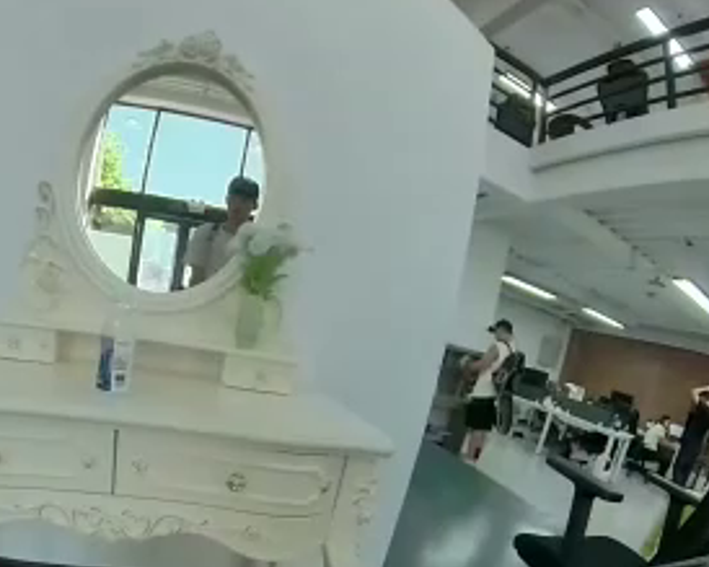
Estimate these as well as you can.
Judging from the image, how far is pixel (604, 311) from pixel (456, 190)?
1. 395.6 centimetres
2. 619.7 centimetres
2
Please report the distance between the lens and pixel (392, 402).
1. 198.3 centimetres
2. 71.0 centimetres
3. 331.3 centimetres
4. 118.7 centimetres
4
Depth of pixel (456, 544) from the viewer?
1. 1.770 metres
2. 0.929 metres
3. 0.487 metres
1
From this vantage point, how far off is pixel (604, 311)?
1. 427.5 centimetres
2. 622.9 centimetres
2
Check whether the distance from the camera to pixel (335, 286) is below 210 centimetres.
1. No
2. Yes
2
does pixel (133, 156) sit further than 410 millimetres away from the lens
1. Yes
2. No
1
